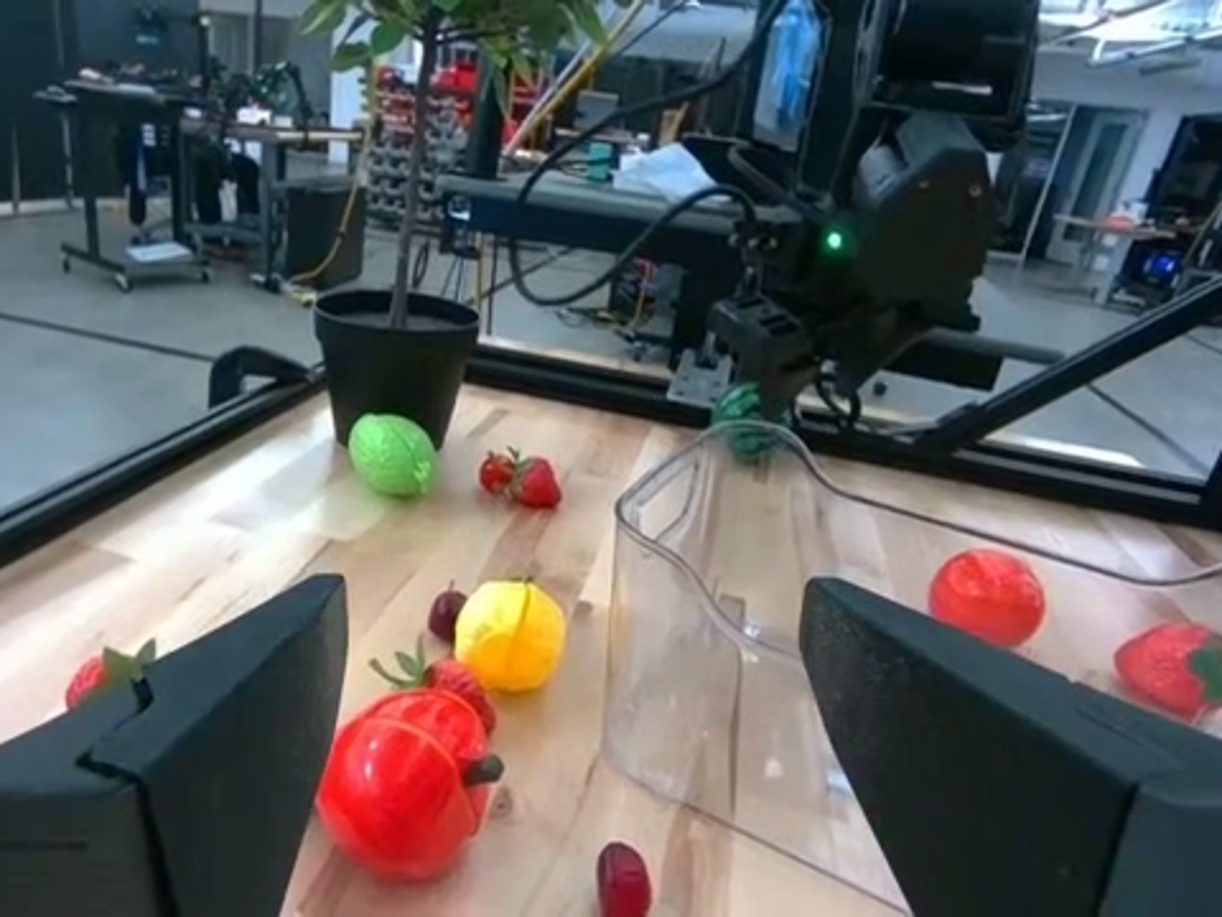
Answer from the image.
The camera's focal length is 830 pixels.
**Question:** If you cropped rows off the top of the photo one at a time, which of the tomato at pixel 403,793 or the yellow fruit at pixel 510,622 would disappear first?
**Answer:** the yellow fruit

**Question:** Sorting objects by depth in ascending order, with depth measured from the camera, which comes first, the strawberry at pixel 1177,663 or the tomato at pixel 403,793?
**Answer:** the tomato

**Question:** Sorting the tomato at pixel 403,793 and the yellow fruit at pixel 510,622 by pixel row counted from the top, smallest first, which ends up first in the list: the tomato at pixel 403,793 or the yellow fruit at pixel 510,622?
**Answer:** the yellow fruit

**Question:** With two side-by-side cameras at this spot, which would have the bigger pixel offset between views: the tomato at pixel 403,793 or the strawberry at pixel 1177,663?
**Answer:** the tomato

**Question:** If the strawberry at pixel 1177,663's image x-coordinate (increasing rightward) were mistakenly reported using the tomato at pixel 403,793's, would the value be too small or too large?
**Answer:** too small

**Question:** Starting above the yellow fruit at pixel 510,622, does the gripper need to move right in the image to reach the strawberry at pixel 1177,663?
**Answer:** yes

